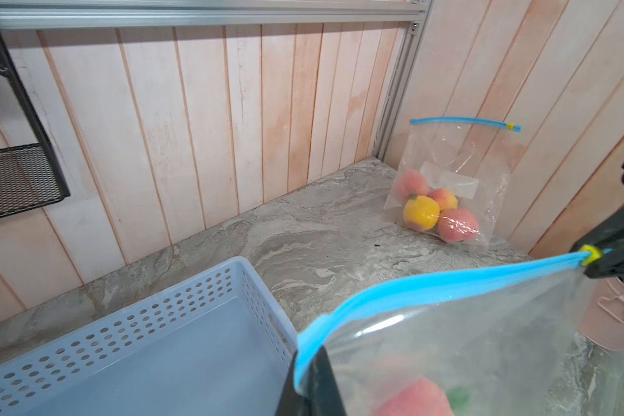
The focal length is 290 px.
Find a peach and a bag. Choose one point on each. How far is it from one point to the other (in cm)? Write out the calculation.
Peach: at (458, 226), depth ≈ 58.4 cm
Bag: at (446, 194), depth ≈ 62.6 cm
Difference in the image plane ≈ 6.1 cm
Depth difference = 62.6 − 58.4 = 4.2 cm
Distance = √(difference in the image plane² + depth difference²) = √(6.1² + 4.2²) = 7.4 cm
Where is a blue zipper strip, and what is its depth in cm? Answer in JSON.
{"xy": [432, 119], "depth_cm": 72.7}
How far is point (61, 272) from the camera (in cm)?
43.2
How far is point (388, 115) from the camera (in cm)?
79.3
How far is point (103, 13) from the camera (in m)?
0.309
